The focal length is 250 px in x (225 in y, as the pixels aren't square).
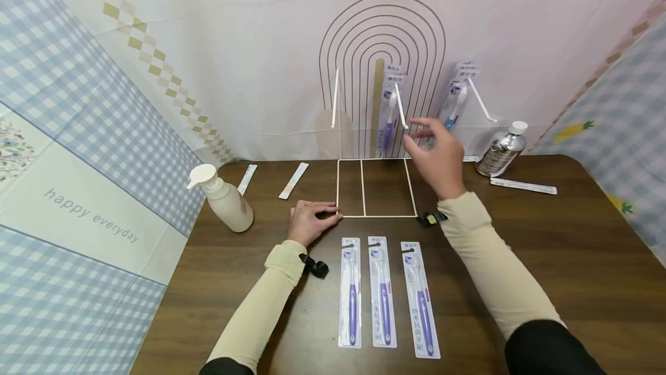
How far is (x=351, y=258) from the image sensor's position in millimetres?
537

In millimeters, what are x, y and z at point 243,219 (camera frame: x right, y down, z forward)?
(-203, 81, 575)

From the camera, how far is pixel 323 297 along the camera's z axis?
49.8cm

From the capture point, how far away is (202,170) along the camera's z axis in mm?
462

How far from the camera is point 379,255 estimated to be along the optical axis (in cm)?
53.5

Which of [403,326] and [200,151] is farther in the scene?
[200,151]

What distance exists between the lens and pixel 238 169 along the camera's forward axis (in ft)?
2.432

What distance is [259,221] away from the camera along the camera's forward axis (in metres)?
0.628

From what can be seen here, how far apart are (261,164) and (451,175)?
0.541 metres

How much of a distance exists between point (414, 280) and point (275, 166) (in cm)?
49.6

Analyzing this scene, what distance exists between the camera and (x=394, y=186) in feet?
2.180

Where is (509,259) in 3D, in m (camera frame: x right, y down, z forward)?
(0.248, 0.110, 0.344)

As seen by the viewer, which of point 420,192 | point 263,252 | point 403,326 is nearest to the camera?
point 403,326

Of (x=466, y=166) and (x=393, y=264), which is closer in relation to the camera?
(x=393, y=264)

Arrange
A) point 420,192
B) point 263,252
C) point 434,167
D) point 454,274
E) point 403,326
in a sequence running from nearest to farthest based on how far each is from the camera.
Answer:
point 434,167, point 403,326, point 454,274, point 263,252, point 420,192

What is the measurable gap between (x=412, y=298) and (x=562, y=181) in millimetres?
499

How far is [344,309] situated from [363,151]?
0.442 meters

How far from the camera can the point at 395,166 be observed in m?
0.703

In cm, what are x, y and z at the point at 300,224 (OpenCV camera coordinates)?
(-6.7, 8.7, 54.3)

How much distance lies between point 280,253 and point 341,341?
8.22 inches

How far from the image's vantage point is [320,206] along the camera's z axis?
584 mm

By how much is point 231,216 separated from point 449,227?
17.15 inches

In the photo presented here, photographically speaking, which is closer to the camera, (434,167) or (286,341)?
(434,167)
